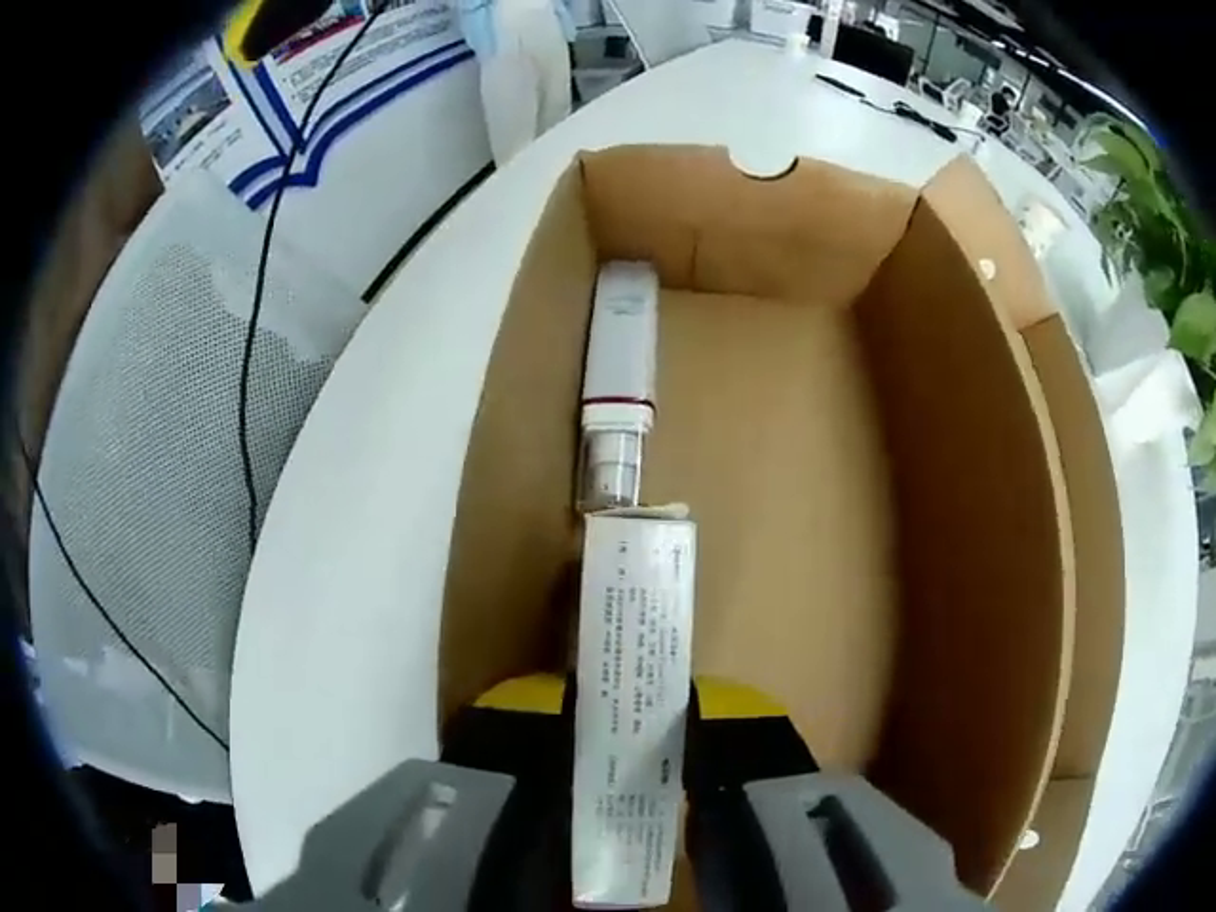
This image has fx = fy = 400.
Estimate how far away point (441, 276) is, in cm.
21.8
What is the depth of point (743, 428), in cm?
16.8
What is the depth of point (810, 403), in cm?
16.9
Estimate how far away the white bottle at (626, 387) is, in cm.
15.4
